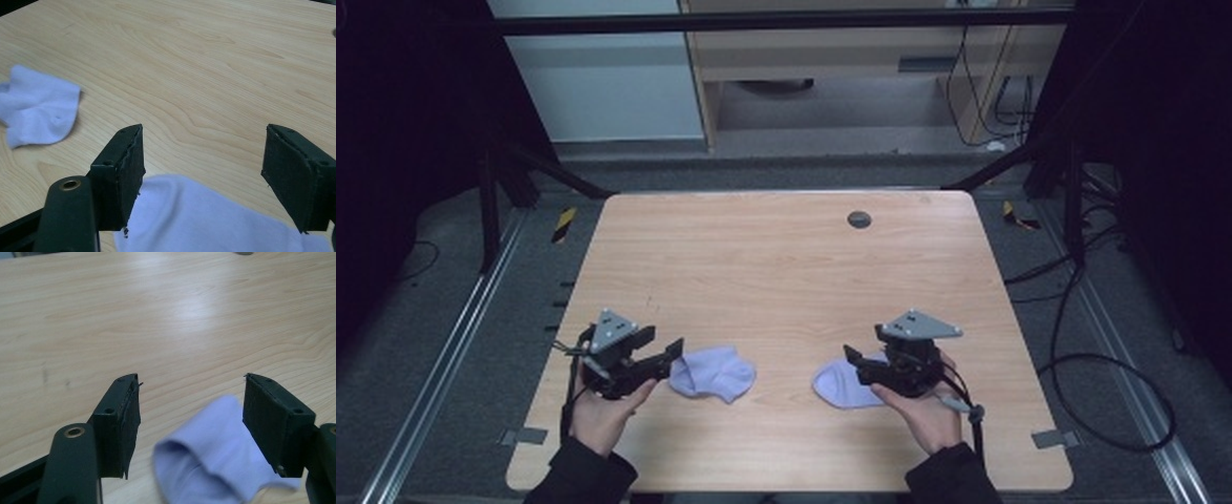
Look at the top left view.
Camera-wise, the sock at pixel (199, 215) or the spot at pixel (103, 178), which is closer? spot at pixel (103, 178)
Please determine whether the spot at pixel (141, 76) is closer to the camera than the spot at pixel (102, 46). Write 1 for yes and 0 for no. 1
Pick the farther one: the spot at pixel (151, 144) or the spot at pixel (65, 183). spot at pixel (151, 144)
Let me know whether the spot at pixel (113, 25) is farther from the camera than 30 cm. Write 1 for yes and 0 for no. 1
